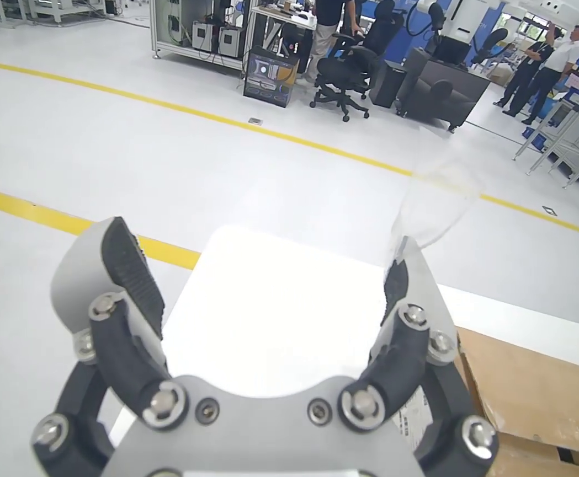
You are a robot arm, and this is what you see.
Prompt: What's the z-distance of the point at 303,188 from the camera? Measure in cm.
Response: About 176.9 cm

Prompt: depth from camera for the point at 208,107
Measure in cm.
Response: About 219.6 cm

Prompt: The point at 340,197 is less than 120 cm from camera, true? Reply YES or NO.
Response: NO

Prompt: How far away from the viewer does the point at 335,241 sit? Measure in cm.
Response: About 151.8 cm

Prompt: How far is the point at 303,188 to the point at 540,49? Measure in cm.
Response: About 504.7 cm

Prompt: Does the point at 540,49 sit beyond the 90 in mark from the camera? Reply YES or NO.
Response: YES

